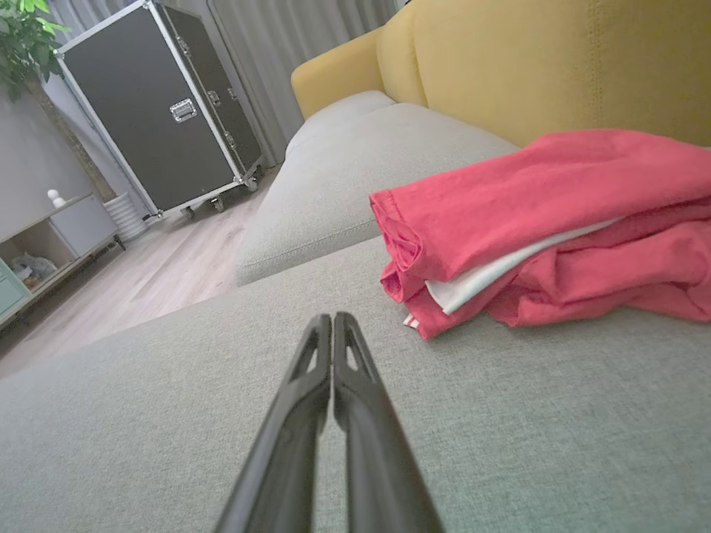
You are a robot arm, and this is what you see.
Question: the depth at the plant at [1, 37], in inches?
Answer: About 90in.

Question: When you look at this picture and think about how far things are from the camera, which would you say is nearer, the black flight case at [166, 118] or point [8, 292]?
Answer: Point [8, 292].

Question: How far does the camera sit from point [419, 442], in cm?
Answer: About 18cm.

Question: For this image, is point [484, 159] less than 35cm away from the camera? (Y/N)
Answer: N.

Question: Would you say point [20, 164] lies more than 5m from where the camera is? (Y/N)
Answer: N.

